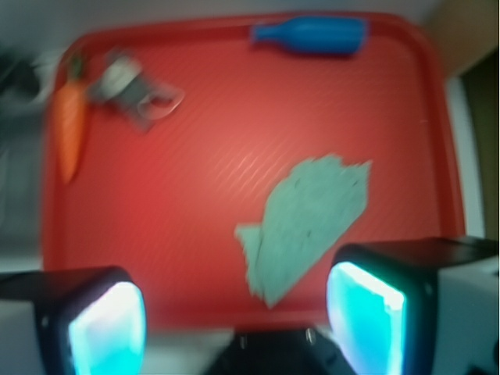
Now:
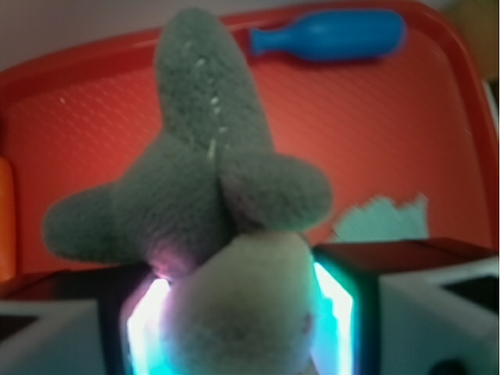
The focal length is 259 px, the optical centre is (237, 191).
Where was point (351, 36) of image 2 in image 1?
[327, 35]
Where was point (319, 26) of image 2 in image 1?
[303, 26]
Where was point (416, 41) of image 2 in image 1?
[388, 47]
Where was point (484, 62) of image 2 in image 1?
[443, 65]
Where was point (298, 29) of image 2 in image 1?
[287, 27]
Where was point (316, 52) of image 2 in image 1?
[299, 44]
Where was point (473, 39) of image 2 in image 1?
[436, 47]
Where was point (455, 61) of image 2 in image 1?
[420, 65]
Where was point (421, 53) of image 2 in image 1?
[390, 57]
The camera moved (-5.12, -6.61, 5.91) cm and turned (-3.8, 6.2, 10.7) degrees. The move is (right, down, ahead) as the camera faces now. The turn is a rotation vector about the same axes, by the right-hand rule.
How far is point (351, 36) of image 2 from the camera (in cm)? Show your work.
Same point in image 1: (327, 35)
Lens distortion: too large to triangulate
Depth: about 17.5 cm
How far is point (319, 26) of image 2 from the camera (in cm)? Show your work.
Same point in image 1: (303, 26)
Lens distortion: too large to triangulate
Depth: about 17.4 cm
